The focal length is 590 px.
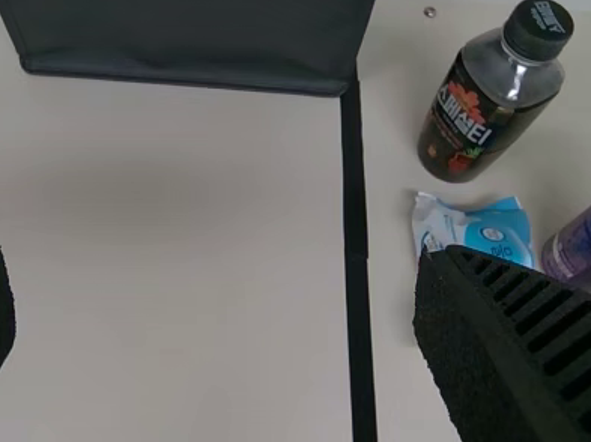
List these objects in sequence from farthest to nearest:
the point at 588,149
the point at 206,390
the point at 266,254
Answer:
the point at 588,149 > the point at 266,254 > the point at 206,390

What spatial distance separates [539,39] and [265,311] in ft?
0.862

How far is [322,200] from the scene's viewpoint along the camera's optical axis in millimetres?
493

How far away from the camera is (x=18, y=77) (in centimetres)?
50.2

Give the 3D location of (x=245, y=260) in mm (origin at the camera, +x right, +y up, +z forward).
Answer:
(-39, -31, 461)

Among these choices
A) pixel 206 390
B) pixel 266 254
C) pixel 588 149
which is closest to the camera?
pixel 206 390

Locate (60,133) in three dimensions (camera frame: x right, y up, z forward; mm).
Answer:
(-198, 74, 485)

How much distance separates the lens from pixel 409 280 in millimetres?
476

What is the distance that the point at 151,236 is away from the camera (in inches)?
18.01

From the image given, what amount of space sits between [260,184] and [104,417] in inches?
8.53

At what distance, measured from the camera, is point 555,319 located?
8.8cm

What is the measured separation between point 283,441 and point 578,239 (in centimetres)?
26.5

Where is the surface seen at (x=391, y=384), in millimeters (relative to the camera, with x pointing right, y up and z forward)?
(70, -120, 437)

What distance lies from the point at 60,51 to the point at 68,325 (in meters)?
0.233

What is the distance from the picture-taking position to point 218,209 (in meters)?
0.476

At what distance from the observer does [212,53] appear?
49.5 cm

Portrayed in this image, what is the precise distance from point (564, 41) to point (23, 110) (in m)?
0.417

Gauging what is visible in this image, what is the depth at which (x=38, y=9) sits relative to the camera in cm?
44.3

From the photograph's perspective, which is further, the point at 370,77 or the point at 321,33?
the point at 370,77

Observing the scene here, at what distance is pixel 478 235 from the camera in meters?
0.434

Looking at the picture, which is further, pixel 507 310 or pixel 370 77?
pixel 370 77

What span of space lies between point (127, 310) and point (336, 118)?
0.247 meters
